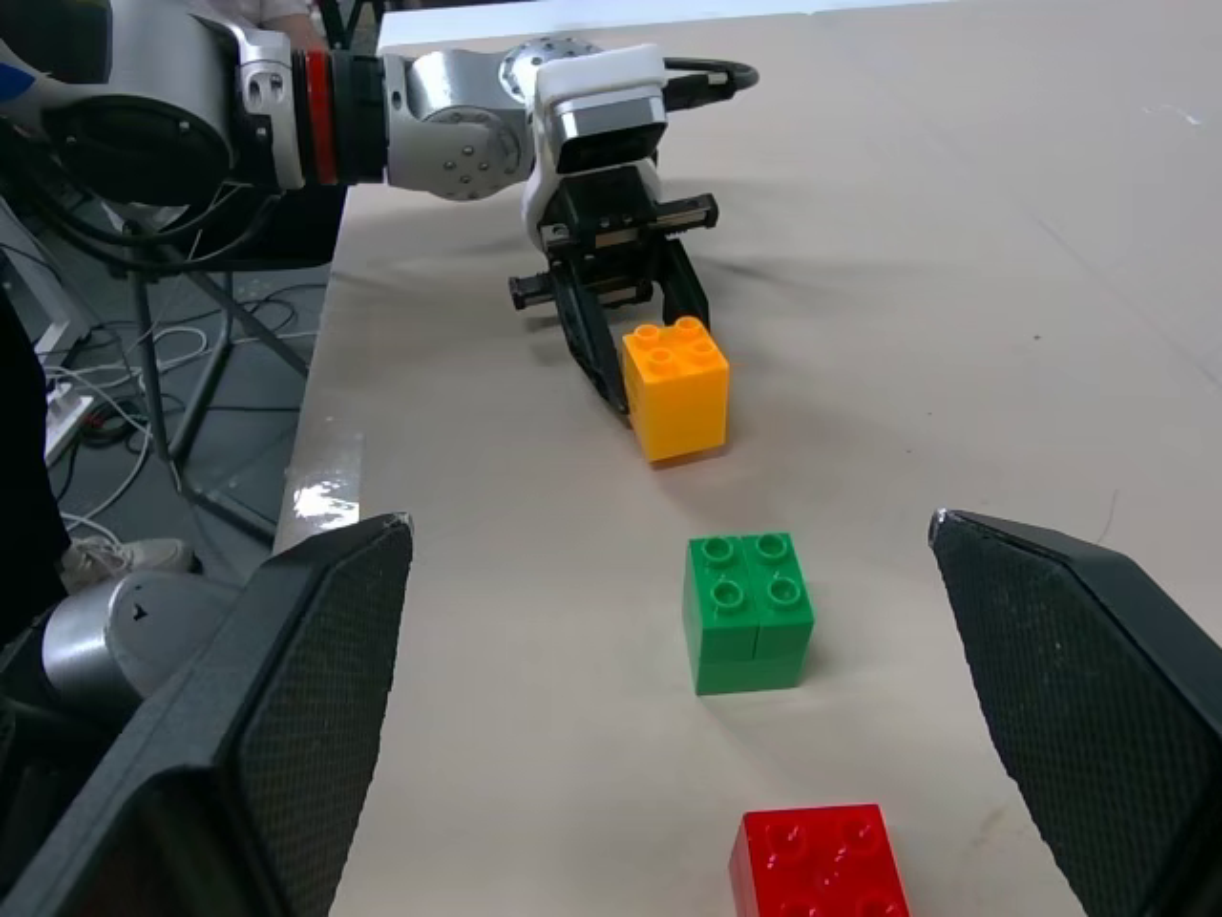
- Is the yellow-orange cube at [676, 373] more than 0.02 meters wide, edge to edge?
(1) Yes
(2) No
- 1
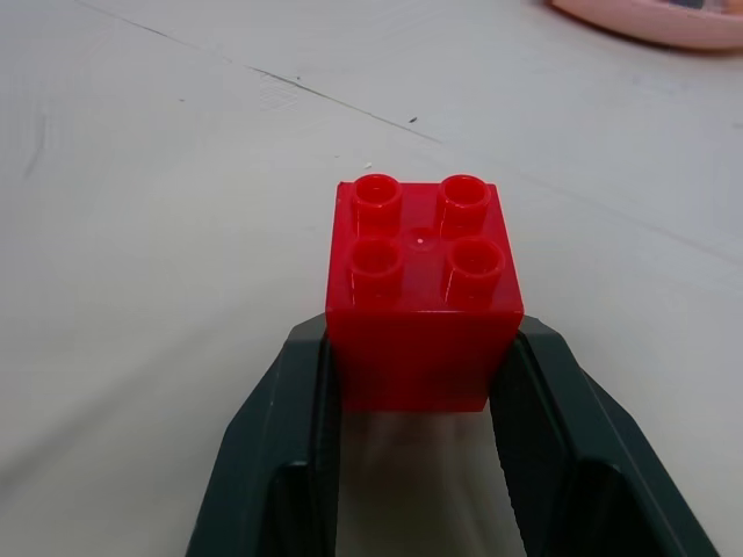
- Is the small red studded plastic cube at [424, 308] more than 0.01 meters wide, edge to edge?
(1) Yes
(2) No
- 1
